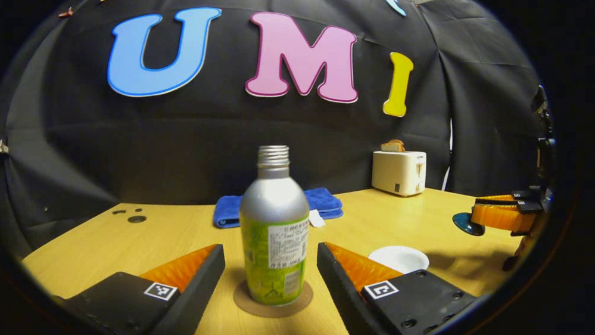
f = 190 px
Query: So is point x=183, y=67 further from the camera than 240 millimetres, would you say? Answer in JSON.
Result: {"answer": true}
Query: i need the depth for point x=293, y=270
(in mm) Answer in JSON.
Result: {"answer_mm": 162}
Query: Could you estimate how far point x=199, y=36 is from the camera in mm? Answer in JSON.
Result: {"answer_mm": 337}
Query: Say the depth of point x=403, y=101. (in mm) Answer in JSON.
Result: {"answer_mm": 625}
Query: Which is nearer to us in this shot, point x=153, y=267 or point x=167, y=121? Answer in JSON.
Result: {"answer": "point x=153, y=267"}
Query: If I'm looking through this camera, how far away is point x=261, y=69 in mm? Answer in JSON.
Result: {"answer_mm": 431}
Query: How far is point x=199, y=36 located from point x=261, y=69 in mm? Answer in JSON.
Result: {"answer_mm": 212}
